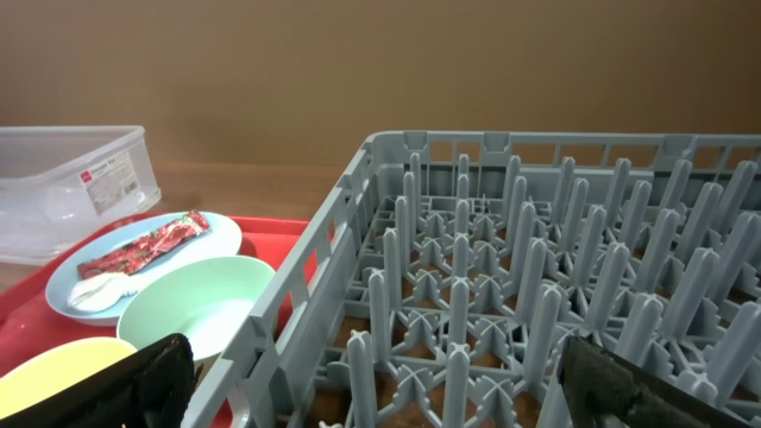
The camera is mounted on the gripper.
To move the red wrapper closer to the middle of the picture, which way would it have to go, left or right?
Right.
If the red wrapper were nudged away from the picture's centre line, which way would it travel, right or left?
Left.
